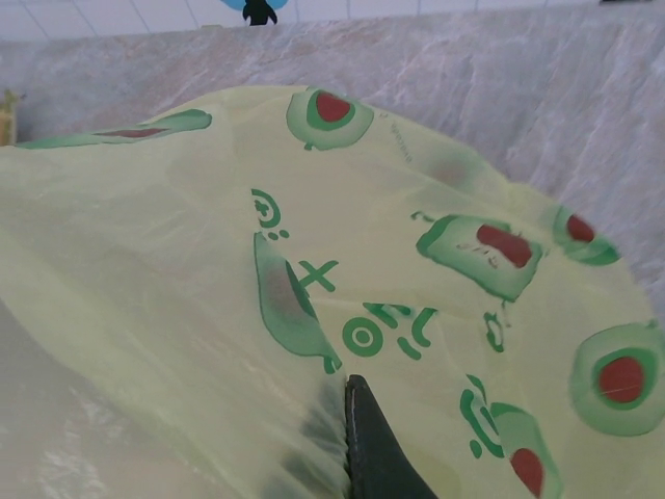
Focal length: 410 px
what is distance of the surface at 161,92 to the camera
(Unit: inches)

17.1 inches

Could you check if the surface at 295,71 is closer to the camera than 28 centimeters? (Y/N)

N

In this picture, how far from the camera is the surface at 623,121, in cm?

32.0 centimeters

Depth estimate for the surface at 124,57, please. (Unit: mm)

476 millimeters

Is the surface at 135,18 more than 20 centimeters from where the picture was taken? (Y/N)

Y

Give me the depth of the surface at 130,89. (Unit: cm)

44.4 centimeters

